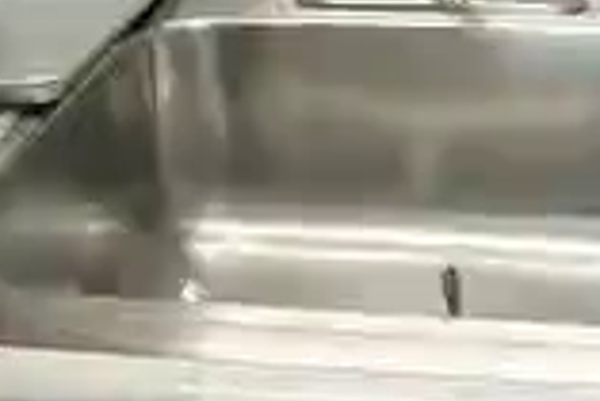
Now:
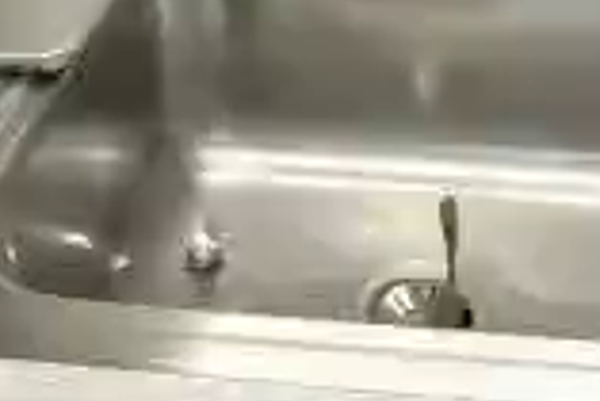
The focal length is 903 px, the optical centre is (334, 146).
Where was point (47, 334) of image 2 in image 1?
[29, 324]
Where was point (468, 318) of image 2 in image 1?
hidden
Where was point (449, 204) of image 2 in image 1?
[450, 273]
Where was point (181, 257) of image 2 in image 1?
hidden
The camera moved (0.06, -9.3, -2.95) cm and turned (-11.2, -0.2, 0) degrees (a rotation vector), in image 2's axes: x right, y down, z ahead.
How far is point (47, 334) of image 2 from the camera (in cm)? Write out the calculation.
Same point in image 1: (29, 324)
Lens distortion: small
With the camera's turn undone = (29, 324) rotated by (11.2, 0.2, 0) degrees = (38, 145)
Disparity in y = 145 - 334 = -189 px
Pixels from centre = 145 - 146 = -1 px
Depth = (focal length · move down - pixels from centre · move ahead) / disparity = (903 · (-9.3) - (-1) · (-2.95)) / (-189) = (-8397.9 - 2.95) / (-189) = -8400.85 / (-189) = 44.4 cm
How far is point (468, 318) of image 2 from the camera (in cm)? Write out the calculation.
Same point in image 1: hidden, so can't triangulate
Depth by eye ≈ 70.6 cm
